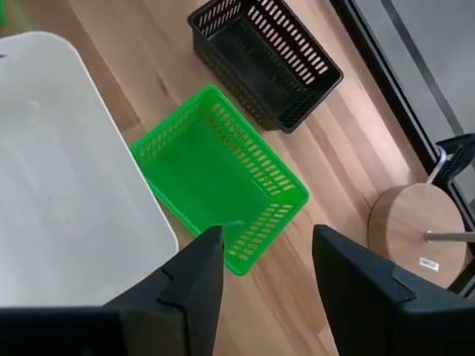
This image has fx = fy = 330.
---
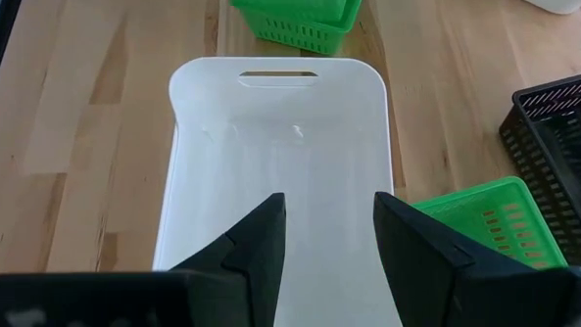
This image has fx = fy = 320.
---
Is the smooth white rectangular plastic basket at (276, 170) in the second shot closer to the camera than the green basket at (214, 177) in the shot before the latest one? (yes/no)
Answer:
Yes
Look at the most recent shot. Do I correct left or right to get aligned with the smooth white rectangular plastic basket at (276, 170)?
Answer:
Left
